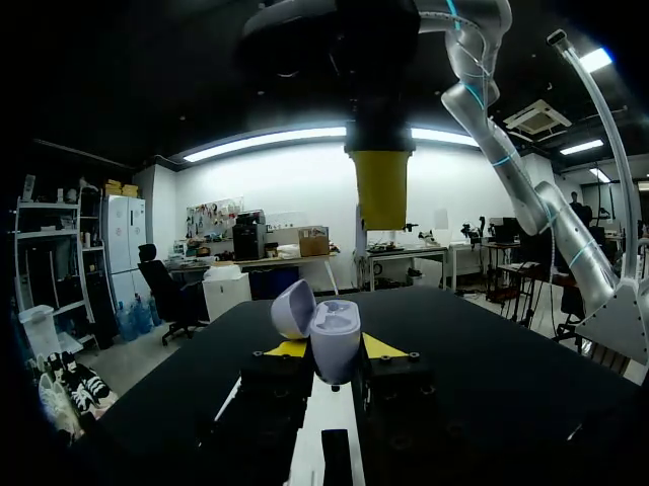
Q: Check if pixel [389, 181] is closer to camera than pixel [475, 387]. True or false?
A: True.
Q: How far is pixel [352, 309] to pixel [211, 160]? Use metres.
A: Estimated: 4.09 m.
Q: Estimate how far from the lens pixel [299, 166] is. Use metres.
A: Looks like 3.08 m.
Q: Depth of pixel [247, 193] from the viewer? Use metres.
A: Roughly 3.06 m from the viewpoint.
